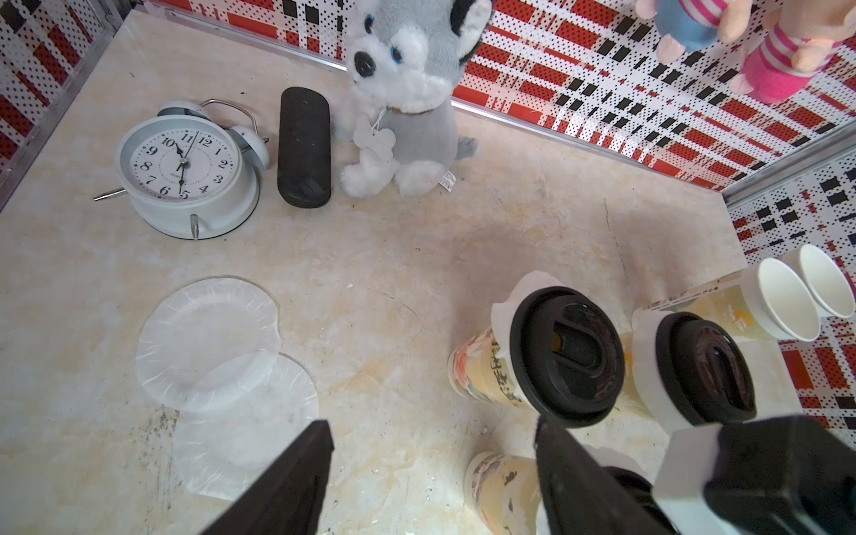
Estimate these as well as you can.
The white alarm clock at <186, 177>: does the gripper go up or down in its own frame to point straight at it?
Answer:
up
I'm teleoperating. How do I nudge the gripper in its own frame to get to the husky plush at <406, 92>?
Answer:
left by 2.4 cm, then up by 9.5 cm, then forward by 25.6 cm
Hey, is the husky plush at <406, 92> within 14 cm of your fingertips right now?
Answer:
no
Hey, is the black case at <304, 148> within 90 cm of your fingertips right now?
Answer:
yes
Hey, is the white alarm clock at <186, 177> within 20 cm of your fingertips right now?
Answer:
no
